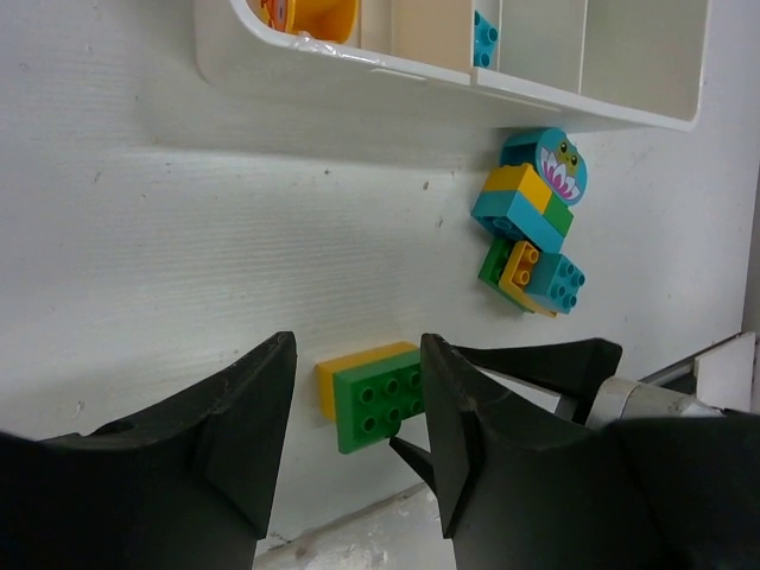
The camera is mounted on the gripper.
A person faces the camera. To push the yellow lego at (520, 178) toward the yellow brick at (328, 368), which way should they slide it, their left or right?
right
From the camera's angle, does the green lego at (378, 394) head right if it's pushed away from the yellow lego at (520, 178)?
no
